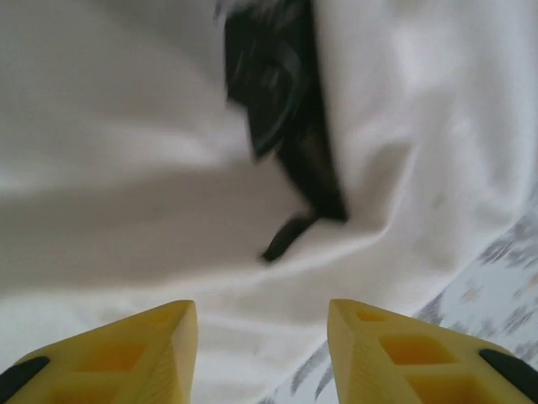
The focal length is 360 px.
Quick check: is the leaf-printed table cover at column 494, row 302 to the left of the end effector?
No
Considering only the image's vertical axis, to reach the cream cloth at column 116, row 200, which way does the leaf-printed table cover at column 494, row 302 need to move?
Up
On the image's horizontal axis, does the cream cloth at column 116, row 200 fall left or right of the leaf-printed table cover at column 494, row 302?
Left
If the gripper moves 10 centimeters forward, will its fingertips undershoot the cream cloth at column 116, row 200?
No
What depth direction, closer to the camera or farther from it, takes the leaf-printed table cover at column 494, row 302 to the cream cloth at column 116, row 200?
Closer
